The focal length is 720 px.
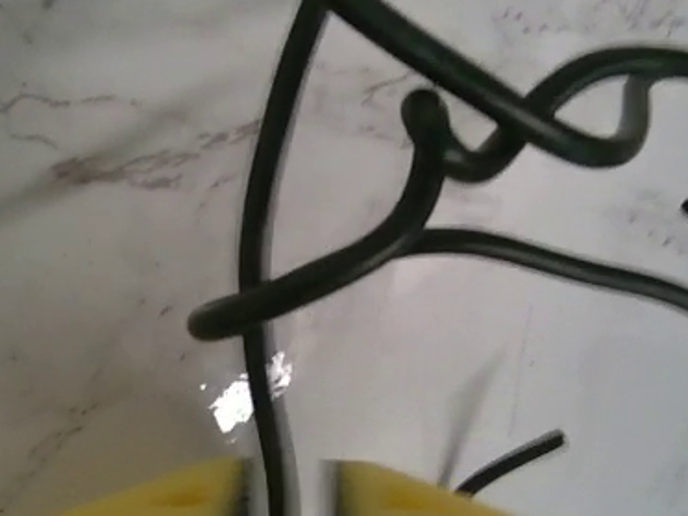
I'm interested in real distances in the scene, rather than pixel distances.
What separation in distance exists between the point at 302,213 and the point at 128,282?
0.028 m

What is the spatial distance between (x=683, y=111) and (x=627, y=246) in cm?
3.7

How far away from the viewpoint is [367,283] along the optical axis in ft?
0.367

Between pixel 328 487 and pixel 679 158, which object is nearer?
pixel 328 487

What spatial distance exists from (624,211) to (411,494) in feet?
0.319

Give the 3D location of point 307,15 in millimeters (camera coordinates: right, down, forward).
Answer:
(-5, -34, 103)

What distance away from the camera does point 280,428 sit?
103mm

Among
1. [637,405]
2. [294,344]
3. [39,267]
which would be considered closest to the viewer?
[39,267]

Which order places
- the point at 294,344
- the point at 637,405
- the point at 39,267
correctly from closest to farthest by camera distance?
the point at 39,267, the point at 294,344, the point at 637,405

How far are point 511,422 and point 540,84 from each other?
6.2 centimetres

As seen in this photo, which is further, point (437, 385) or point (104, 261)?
point (437, 385)

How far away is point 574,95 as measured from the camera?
140 mm

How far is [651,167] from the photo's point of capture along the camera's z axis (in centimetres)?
16.2

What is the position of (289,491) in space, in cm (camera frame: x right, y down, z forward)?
(-0.8, 3.4, 10.4)

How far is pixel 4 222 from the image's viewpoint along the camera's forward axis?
0.078 m

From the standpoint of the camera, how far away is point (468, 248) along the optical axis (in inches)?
4.96

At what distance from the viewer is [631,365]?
0.526 feet

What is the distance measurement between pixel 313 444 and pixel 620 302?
0.268ft

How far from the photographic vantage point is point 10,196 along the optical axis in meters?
0.078

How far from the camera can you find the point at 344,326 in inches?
4.32

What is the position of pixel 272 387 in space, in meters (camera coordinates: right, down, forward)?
(-0.010, 0.018, 0.102)

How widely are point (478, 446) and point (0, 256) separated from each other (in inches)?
3.46

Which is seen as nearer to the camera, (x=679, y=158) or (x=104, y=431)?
(x=104, y=431)
